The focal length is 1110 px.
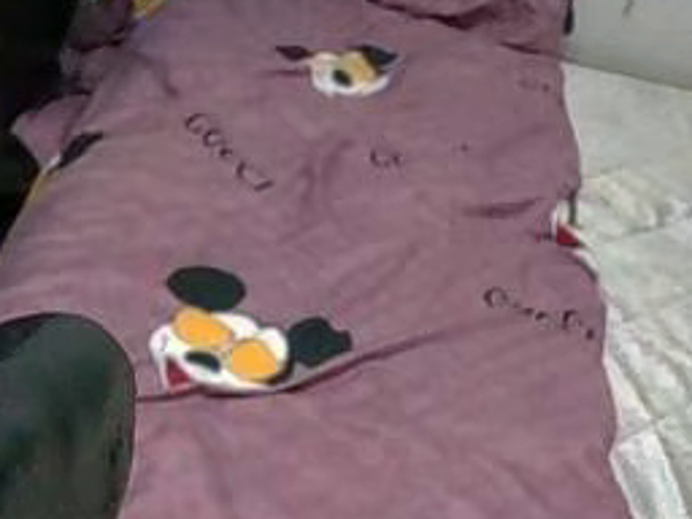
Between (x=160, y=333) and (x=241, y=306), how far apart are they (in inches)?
2.47

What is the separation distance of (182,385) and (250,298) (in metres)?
0.11

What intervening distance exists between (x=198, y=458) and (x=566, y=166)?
0.55m

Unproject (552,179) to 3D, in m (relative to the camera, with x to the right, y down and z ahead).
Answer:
(0.185, -0.070, 0.982)

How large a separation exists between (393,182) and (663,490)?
355 millimetres

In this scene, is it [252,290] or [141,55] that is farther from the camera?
[141,55]

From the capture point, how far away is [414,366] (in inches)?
28.37

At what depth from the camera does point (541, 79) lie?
1181 mm

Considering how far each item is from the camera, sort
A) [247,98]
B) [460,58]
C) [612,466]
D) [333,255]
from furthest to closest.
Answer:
[460,58]
[247,98]
[333,255]
[612,466]

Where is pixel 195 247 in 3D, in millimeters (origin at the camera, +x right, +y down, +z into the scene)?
(-106, -8, 794)

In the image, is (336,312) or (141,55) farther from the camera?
(141,55)

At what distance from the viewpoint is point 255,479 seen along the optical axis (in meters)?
0.60

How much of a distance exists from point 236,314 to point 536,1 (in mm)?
654

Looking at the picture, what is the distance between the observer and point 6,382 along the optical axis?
84 mm

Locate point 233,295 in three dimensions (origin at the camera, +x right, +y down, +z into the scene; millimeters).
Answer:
(-75, 26, 755)

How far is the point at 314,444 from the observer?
0.64 metres

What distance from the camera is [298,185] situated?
0.89 meters

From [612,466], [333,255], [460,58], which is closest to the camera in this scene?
[612,466]

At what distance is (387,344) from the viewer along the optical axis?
0.73m

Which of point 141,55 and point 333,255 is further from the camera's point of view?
point 141,55

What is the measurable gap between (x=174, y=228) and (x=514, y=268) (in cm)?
25.9

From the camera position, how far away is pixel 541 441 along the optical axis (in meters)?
0.67

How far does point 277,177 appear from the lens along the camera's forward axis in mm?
896
